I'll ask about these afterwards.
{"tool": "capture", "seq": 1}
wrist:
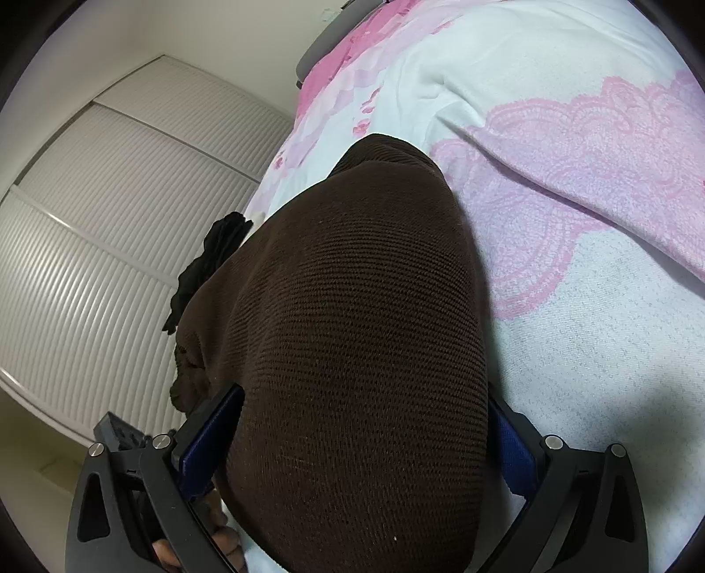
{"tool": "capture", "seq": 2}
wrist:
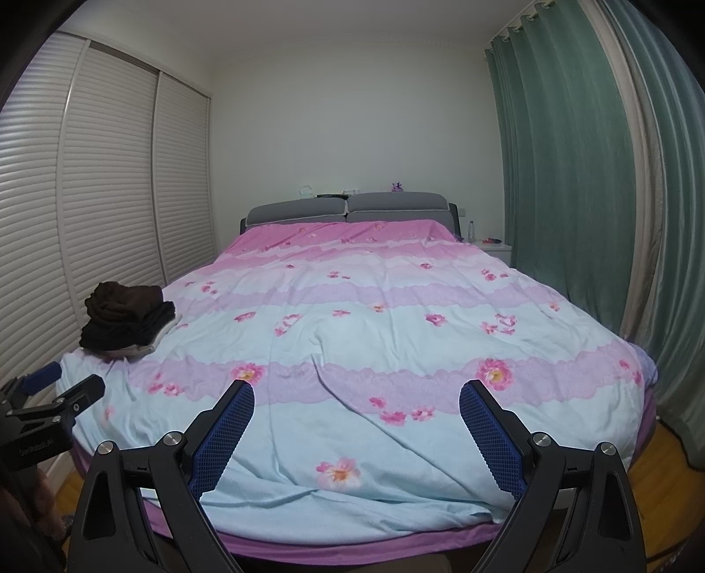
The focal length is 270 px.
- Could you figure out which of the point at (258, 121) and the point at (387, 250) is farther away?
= point at (258, 121)
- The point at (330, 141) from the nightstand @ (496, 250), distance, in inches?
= 74.1
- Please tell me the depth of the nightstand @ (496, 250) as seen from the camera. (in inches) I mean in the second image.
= 90.1
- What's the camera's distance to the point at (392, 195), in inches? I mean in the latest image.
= 88.6
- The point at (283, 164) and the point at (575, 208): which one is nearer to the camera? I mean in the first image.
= point at (575, 208)
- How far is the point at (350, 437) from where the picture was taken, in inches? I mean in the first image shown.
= 2.4
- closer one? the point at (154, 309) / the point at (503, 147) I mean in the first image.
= point at (503, 147)
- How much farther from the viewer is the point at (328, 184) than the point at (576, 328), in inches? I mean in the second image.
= 73.3
